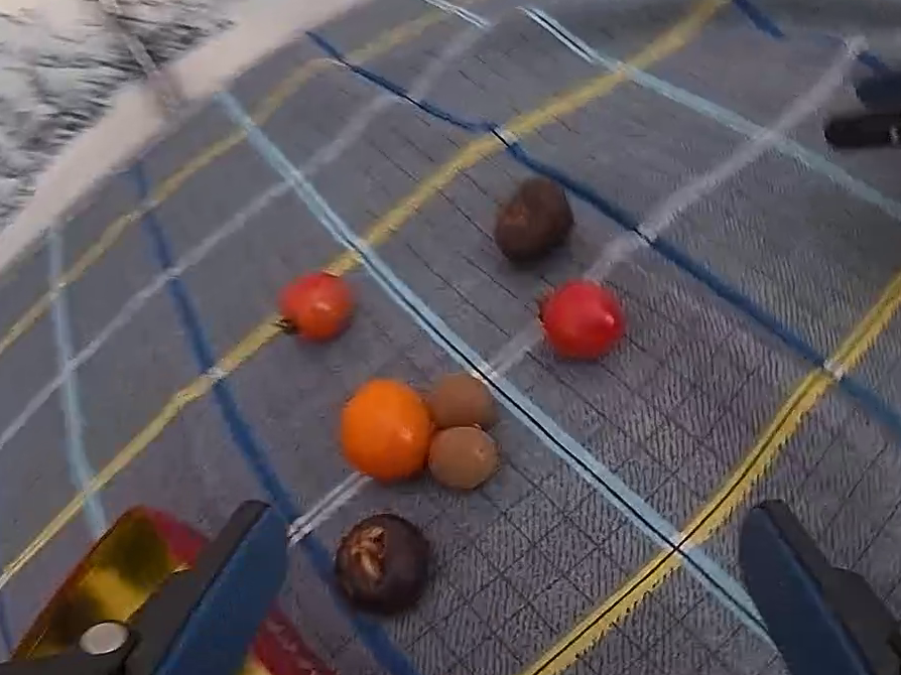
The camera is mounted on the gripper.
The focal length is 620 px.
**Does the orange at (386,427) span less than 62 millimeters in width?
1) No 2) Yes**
2) Yes

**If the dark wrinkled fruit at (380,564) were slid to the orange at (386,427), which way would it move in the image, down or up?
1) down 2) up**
2) up

